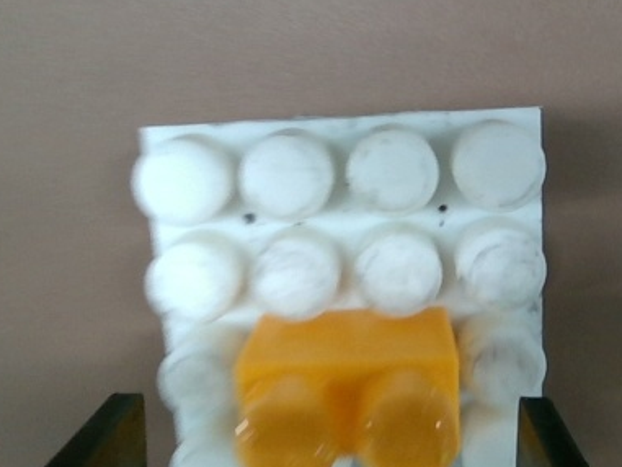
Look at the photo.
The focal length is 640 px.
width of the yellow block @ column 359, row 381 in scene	6.1cm
